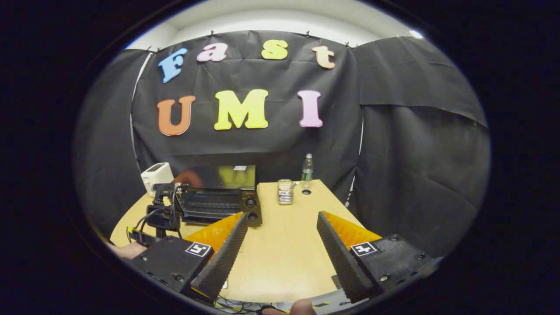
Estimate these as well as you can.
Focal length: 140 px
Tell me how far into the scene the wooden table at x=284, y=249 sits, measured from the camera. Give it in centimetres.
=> ~37 cm.
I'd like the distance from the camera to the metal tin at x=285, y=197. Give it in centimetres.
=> ~64 cm.
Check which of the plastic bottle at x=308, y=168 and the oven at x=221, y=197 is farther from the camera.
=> The plastic bottle.
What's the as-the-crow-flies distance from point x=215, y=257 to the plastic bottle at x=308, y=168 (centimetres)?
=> ~73 cm.
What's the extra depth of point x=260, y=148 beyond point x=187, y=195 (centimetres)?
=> ~41 cm.
